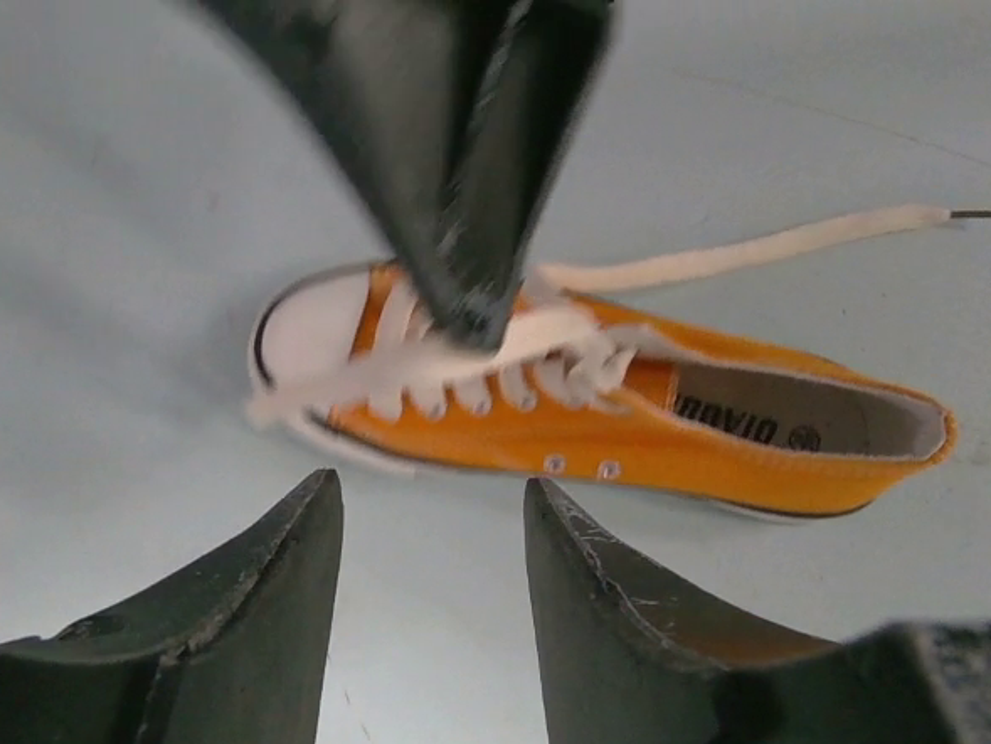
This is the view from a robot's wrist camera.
From the camera's view, which side of the shoe should I push, left or right, to slide it away from the white rubber toe cap seen at x=310, y=320? Answer: Left
Reading across the image the way English is read, which one comes later, the shoe or the white rubber toe cap seen at x=310, y=320? Answer: The shoe
